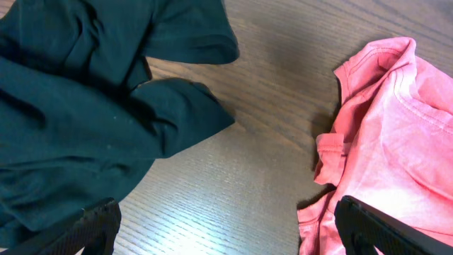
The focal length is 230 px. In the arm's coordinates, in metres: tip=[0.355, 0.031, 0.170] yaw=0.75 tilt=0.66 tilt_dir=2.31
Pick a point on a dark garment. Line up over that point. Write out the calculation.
Dark garment: pixel (88, 127)
Spot straight below the gripper: (226, 186)
Offset right in the picture ≈ -0.147 m
Offset up in the picture ≈ 0.061 m
Picture right, in the arm's axes = (cos(yaw), sin(yaw)) = (cos(0.75), sin(0.75)) = (0.732, 0.682)
Picture up, in the arm's axes = (-sin(yaw), cos(yaw)) = (-0.682, 0.732)
Move = offset right × picture right + offset up × picture up = -0.147 × (0.732, 0.682) + 0.061 × (-0.682, 0.732) = (-0.149, -0.056) m
New position = tip + move = (0.355, 0.031) + (-0.149, -0.056) = (0.206, -0.025) m
Distance to move = √((-0.149)² + (-0.056)²) = 0.159 m
Lined up already (within 0.02 m)? 0.159 ≥ 0.02, so no
